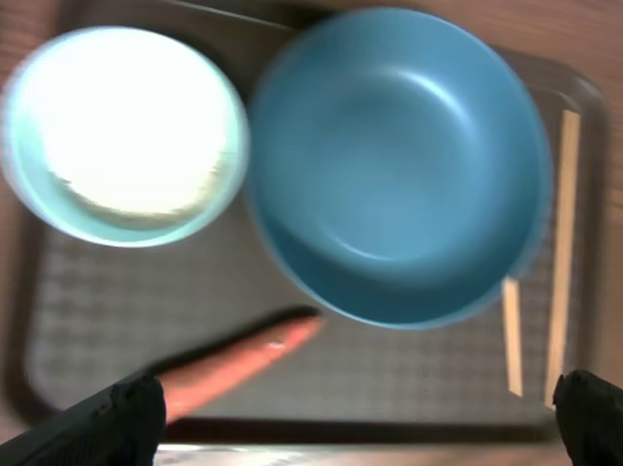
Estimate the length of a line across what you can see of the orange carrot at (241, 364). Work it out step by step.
Real span ~ 2.5 cm
Edges: (230, 342), (248, 378)
Span in the image = sqrt((248 - 230)**2 + (378 - 342)**2) = 40 px
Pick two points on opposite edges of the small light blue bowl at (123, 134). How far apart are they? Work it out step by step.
Real span ~ 12.0 cm
Edges: (122, 27), (122, 247)
Span in the image = 247 - 27 = 220 px
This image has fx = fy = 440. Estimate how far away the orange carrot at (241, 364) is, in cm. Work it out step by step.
Distance from the camera = focal length * real span / span in the image = 440 * 2.5 / 40 = 27.5 cm
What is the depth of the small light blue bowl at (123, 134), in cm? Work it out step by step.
Distance from the camera = focal length * real span / span in the image = 440 * 12.0 / 220 = 24.0 cm
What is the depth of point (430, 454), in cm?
32.0
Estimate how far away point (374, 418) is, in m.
0.308
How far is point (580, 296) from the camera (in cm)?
35.1
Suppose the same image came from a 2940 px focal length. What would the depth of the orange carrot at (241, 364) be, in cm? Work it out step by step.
Distance from the camera = focal length * real span / span in the image = 2940 * 2.5 / 40 = 183.8 cm
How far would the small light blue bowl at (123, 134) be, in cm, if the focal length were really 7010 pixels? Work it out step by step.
Distance from the camera = focal length * real span / span in the image = 7010 * 12.0 / 220 = 382.4 cm
